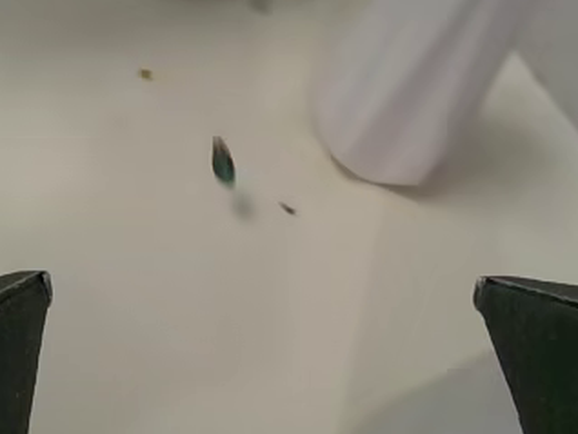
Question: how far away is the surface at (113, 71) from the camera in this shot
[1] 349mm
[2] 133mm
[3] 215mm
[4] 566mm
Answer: 1

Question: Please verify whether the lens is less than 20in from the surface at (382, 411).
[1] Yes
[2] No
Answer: 1

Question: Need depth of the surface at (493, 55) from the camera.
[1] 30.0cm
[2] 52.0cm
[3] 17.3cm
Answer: 1

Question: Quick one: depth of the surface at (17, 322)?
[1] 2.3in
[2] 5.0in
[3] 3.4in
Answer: 3

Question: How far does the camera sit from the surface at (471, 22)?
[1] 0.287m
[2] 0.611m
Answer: 1

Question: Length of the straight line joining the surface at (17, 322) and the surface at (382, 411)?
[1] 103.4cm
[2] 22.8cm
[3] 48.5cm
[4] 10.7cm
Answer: 2

